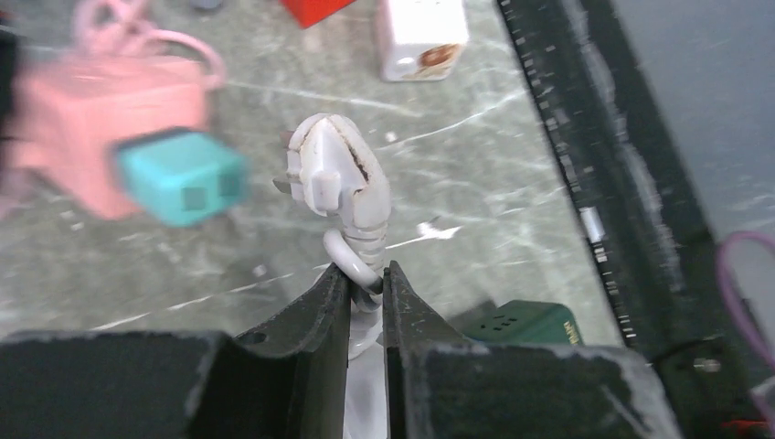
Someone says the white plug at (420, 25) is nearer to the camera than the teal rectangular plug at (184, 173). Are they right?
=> No.
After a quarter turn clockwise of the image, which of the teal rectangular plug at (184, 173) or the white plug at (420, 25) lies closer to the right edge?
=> The white plug.
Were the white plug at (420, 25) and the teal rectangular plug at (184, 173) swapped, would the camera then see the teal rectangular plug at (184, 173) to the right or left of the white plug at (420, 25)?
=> Right.
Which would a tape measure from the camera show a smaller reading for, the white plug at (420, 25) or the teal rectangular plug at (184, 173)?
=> The teal rectangular plug.
